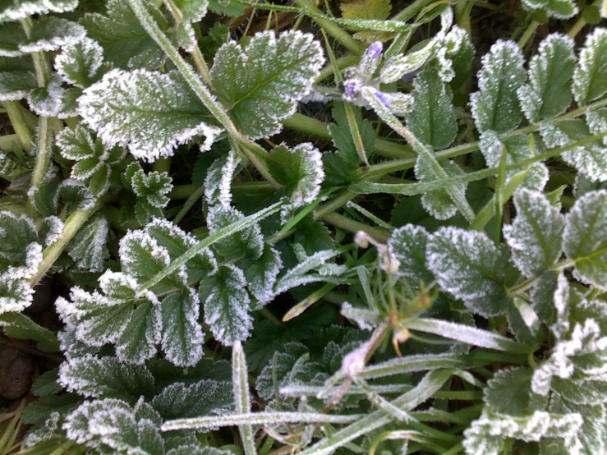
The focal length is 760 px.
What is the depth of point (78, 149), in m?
0.207
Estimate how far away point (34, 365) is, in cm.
23.7
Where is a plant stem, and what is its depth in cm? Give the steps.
Pixel: (62, 241)
Opposite edges: (29, 283), (98, 201)
Span in pixels = sqrt((98 - 29)**2 + (283 - 201)**2) = 107 px
Physical span ~ 3.0 cm
Distance from the camera = focal length * physical span / span in pixels = 760 * 3.0 / 107 = 21.3 cm
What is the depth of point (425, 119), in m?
0.207
